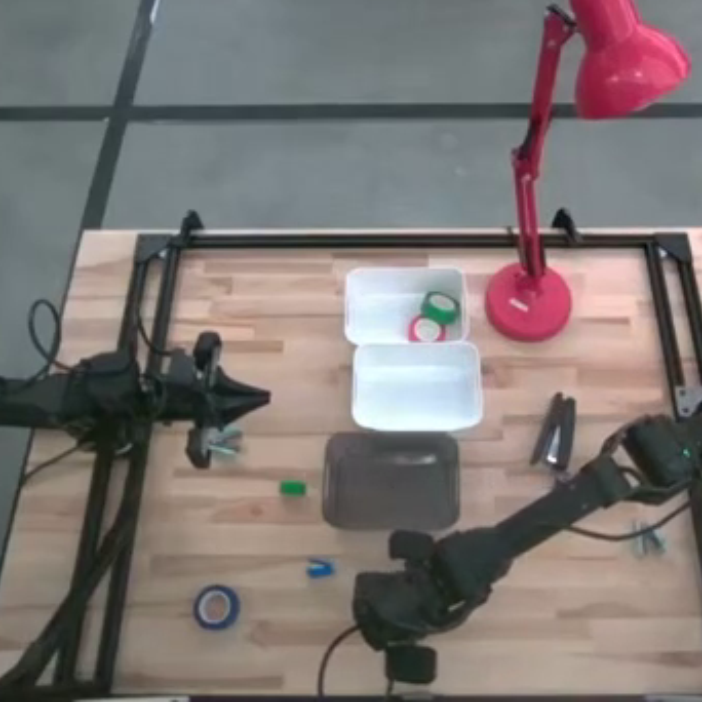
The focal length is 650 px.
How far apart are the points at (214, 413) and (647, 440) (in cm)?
52.7
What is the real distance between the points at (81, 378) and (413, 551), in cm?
48.0
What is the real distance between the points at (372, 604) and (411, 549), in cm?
17.2
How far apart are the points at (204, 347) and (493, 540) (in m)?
0.463
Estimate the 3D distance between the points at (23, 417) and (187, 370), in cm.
27.5
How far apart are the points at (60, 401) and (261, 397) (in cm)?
25.7
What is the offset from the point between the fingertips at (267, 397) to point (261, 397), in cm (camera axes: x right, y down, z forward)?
-0.9, 0.0, 0.4
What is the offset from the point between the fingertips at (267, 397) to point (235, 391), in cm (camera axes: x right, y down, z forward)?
-4.4, -0.9, -0.5
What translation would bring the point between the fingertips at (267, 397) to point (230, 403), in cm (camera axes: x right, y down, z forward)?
-4.5, 0.6, -2.2
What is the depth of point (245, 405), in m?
0.876
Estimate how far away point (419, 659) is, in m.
0.810
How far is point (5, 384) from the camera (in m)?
0.851
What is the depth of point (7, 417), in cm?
89.8
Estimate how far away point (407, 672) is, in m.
0.798
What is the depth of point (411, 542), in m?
0.892
